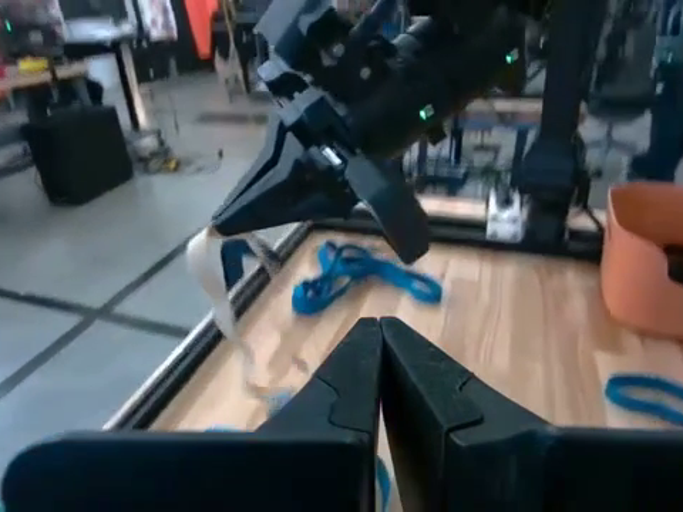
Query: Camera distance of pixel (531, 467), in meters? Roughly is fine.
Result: 0.04 m
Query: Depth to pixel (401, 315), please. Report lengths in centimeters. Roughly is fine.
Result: 57 cm
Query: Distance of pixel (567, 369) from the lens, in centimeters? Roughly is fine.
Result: 48 cm
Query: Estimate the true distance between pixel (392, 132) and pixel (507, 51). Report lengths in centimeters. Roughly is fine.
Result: 8 cm
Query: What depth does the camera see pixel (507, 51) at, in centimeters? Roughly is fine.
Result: 26 cm
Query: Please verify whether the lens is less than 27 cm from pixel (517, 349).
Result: no
